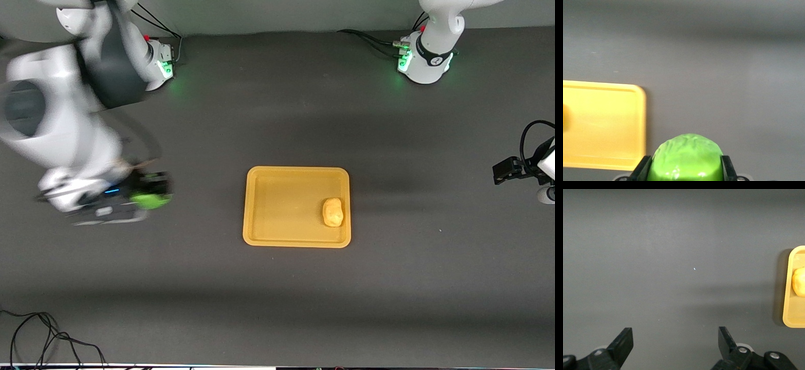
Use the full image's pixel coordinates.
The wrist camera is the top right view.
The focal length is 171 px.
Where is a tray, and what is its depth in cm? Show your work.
Pixel: (600, 131)
Edges: (595, 168), (601, 83)
Size in pixels = √((601 − 595)² + (168 − 83)²) = 85 px
Actual size ≈ 26.7 cm
Distance = focal length × actual size / size in pixels = 171 × 26.7 / 85 = 53.7 cm
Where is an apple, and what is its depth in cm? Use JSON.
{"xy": [683, 169], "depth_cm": 13.0}
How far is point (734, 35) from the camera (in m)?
0.49
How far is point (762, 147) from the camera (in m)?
0.54
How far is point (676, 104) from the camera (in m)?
0.51
